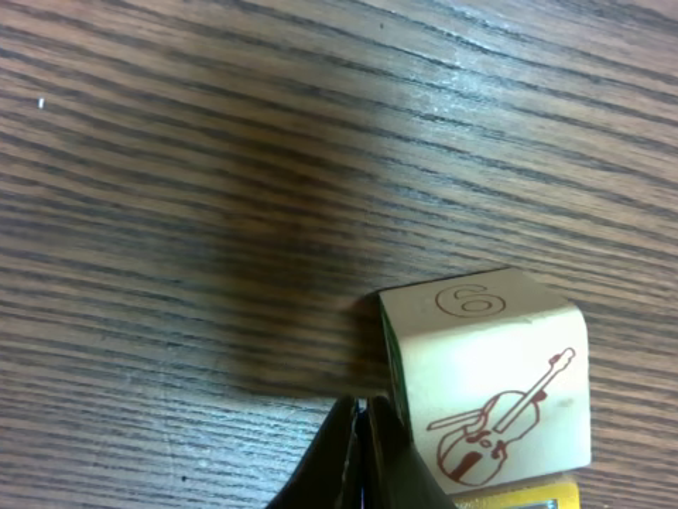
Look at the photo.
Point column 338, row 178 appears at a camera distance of 9.4 cm.
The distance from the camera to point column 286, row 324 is 10.1 cm.
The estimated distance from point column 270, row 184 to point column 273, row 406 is 5.0 cm.
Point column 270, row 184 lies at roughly 9.4 cm from the camera.
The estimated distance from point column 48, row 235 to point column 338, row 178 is 6.0 cm.
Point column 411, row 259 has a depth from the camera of 9.8 cm.
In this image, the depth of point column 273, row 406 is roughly 10.5 cm.
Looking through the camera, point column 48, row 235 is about 9.5 cm away.
